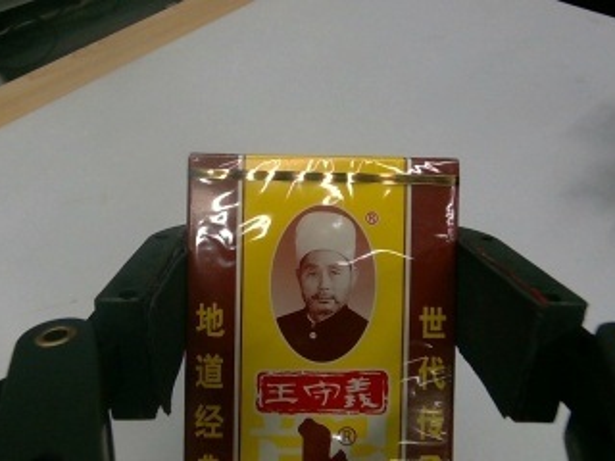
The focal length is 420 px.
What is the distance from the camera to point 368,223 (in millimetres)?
93

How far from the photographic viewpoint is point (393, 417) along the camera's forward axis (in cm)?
9.2

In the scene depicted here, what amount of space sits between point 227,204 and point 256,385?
40 millimetres

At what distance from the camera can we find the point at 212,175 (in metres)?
0.091

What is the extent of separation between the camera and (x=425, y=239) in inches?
3.70

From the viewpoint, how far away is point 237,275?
9.1cm

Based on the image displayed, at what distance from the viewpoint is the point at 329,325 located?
92 mm

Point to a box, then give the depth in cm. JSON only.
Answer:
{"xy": [321, 317], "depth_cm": 9.2}

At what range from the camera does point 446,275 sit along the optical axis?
94mm

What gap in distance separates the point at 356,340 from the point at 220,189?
0.045 metres

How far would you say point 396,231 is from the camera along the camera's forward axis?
9.4cm

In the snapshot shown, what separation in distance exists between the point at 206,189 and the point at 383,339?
2.01 inches

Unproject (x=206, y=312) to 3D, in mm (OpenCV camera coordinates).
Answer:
(-22, 18, 90)

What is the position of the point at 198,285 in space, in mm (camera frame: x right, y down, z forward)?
(-24, 12, 90)

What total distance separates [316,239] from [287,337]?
0.074 feet
